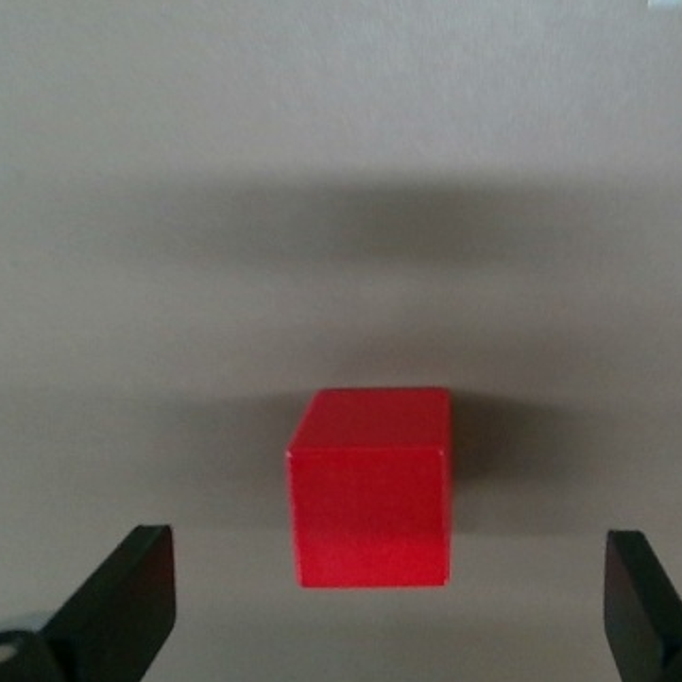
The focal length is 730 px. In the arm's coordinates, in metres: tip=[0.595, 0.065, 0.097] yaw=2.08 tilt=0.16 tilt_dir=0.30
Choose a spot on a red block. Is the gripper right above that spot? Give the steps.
Red block: pixel (367, 458)
Where the gripper would land: (419, 370)
Offset right in the picture ≈ -0.014 m
Offset up in the picture ≈ -0.011 m
Picture right, in the arm's axes = (cos(yaw), sin(yaw)) = (cos(2.08), sin(2.08)) = (-0.487, 0.873)
Picture up, in the arm's axes = (-sin(yaw), cos(yaw)) = (-0.873, -0.487)
Move = offset right * picture right + offset up * picture up = -0.014 * (-0.487, 0.873) + (-0.011) * (-0.873, -0.487) = (0.016, -0.007) m
Target = tip + move = (0.595, 0.065) + (0.016, -0.007) = (0.611, 0.058) m
Length of the move = sqrt(0.016^2 + (-0.007)^2) = 0.017 m
Lined up (within 0.02 m)? 0.017 < 0.02, so yes
